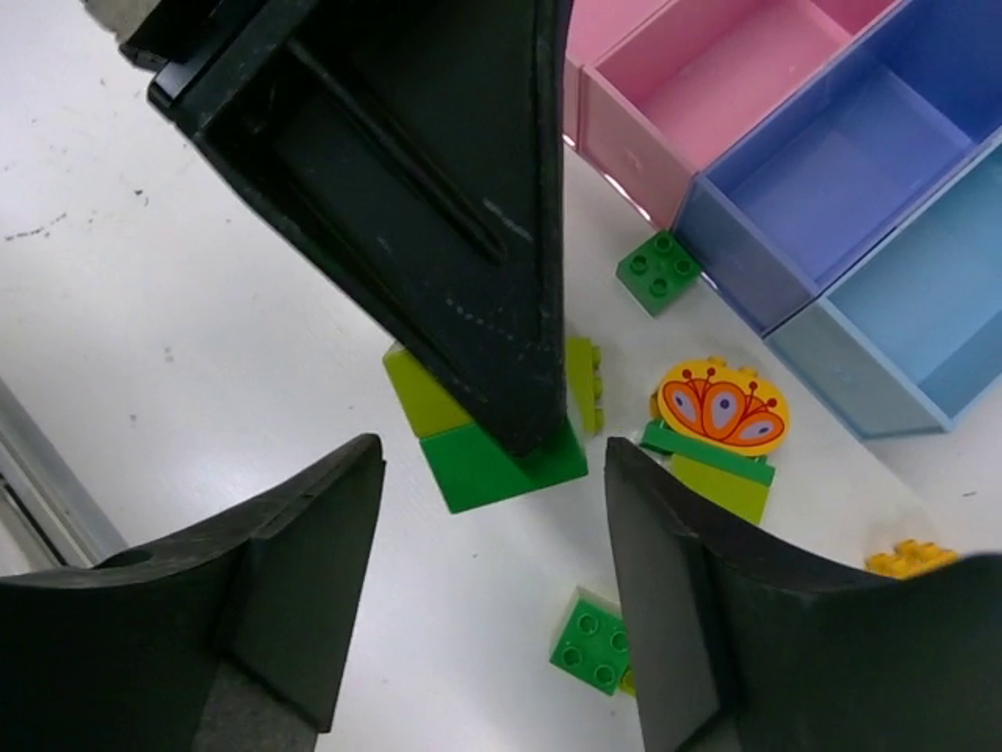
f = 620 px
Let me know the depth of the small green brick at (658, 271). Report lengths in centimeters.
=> 32.4 cm
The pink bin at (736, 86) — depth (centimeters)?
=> 35.6 cm
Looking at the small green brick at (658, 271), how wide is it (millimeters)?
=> 36 mm
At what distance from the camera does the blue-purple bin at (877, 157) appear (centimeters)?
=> 34.2 cm
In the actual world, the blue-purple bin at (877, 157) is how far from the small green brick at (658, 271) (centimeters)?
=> 14.7 cm
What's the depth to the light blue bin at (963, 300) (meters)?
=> 0.324 m
